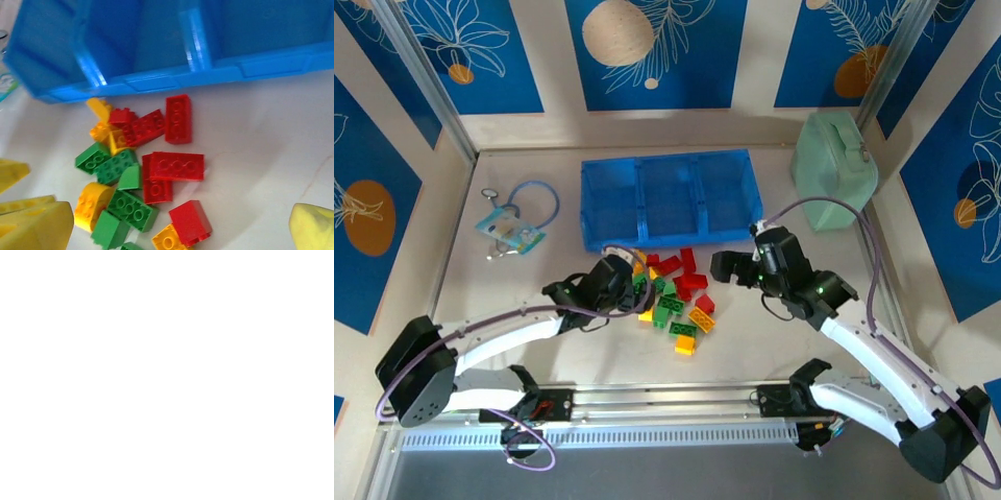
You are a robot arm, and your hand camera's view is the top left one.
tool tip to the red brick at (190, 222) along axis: 10 cm.
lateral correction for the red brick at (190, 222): Right.
